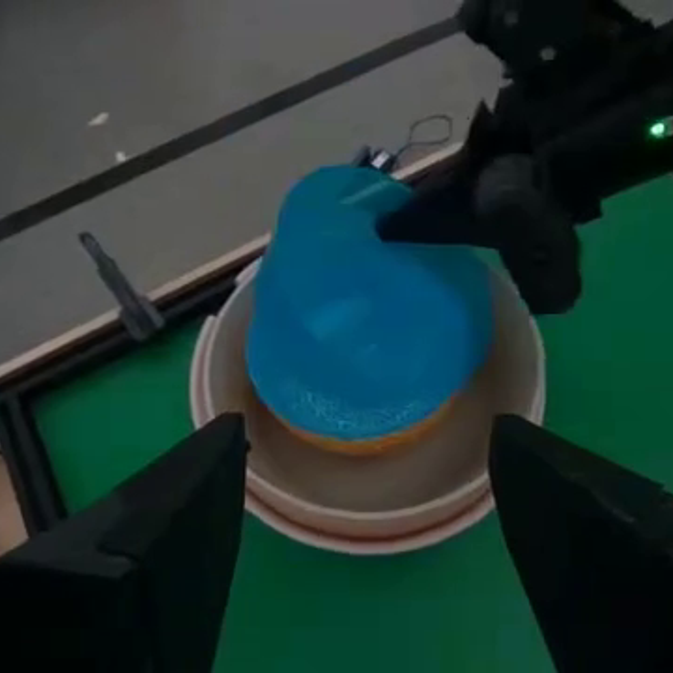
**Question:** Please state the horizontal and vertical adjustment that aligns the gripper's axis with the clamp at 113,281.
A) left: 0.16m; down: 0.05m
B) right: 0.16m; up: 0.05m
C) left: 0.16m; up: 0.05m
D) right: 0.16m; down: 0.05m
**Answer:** A) left: 0.16m; down: 0.05m

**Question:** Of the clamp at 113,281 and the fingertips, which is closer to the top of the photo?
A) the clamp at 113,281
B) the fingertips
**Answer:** A) the clamp at 113,281

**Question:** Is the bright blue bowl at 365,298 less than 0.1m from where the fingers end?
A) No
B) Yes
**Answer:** A) No

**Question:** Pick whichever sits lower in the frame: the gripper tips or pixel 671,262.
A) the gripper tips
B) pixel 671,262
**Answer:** A) the gripper tips

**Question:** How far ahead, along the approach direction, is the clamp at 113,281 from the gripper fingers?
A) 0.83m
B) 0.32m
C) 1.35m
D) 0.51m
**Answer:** B) 0.32m

